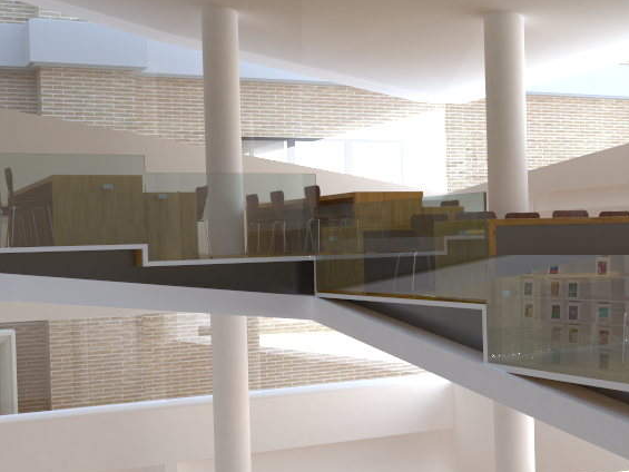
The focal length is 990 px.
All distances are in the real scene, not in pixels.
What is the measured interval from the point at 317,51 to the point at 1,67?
13.3ft

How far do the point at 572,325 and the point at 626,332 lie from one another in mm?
457

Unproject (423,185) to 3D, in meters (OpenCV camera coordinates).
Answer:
(1.68, -0.78, 15.11)

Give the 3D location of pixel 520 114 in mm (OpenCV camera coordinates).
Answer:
(2196, -1299, 10466)

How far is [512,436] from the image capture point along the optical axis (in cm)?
1043

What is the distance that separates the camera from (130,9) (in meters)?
12.7

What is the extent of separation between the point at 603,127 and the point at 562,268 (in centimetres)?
612

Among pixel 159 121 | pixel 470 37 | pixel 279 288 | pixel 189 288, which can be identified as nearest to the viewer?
pixel 189 288

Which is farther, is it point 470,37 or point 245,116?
point 245,116

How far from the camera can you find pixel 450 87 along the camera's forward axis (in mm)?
14443

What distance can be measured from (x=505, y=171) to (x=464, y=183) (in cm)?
435

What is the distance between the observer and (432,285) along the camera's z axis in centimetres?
756

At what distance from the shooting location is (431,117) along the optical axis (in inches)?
598

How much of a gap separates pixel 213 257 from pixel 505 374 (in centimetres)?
315

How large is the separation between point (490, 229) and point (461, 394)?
821 centimetres

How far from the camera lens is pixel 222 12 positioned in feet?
38.2

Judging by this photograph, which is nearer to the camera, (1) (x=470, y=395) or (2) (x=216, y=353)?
(2) (x=216, y=353)

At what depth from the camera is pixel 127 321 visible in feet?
43.5

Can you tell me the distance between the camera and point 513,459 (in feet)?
34.2

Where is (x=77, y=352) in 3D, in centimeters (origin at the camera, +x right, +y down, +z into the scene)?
(-309, 152, 1300)

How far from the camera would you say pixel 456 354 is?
7.23 metres

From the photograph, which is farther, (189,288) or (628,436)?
(189,288)

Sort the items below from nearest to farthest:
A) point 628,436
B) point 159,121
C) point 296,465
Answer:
point 628,436, point 159,121, point 296,465
